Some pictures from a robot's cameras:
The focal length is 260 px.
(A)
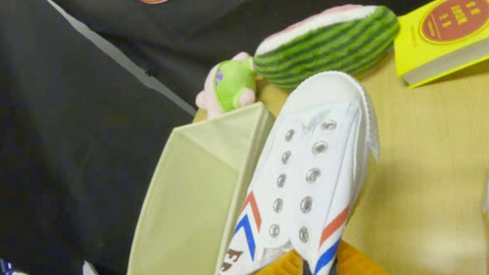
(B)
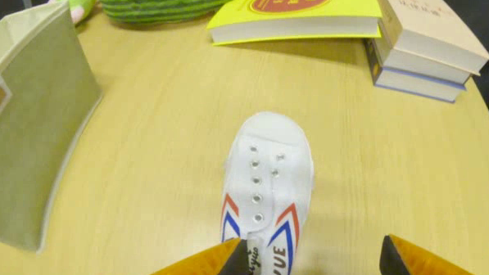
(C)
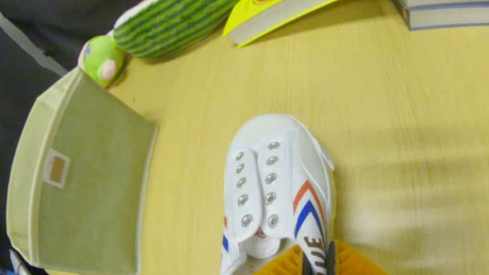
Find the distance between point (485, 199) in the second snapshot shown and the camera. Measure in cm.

24.1 cm

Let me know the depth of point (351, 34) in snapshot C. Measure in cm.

31.9 cm

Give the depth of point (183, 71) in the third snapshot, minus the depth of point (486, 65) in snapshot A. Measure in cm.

18.3 cm

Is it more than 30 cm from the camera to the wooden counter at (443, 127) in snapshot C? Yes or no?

no

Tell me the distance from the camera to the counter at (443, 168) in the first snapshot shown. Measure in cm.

25.8 cm

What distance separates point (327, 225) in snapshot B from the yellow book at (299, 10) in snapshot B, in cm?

34.3 cm

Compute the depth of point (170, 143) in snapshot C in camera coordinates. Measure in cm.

37.5 cm

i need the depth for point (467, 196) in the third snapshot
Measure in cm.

16.3 cm

